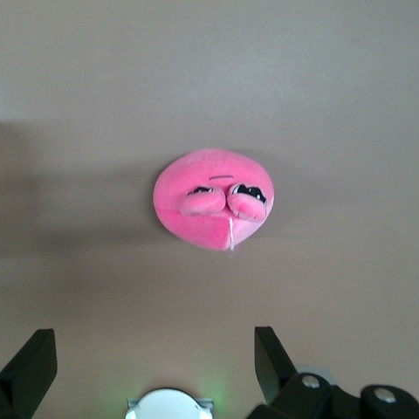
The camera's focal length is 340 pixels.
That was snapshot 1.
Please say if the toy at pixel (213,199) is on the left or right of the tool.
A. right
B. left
A.
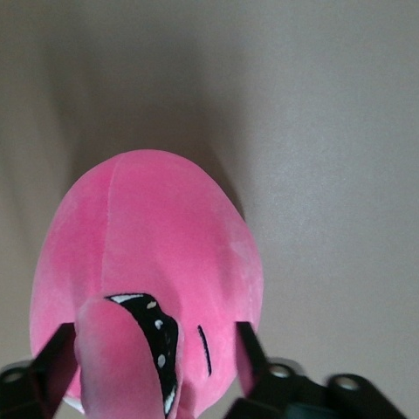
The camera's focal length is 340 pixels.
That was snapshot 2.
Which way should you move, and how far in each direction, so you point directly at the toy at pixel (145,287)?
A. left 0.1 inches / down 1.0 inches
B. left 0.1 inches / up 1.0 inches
B.
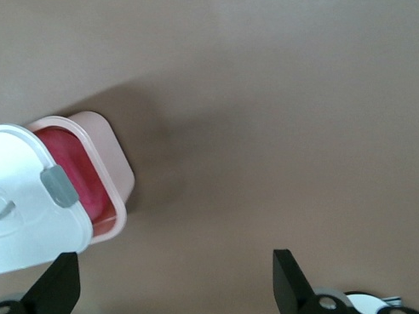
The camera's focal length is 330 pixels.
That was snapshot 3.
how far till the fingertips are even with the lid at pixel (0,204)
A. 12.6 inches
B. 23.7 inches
A.
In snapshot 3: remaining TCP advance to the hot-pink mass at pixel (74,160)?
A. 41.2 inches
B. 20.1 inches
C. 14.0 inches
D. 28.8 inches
C.
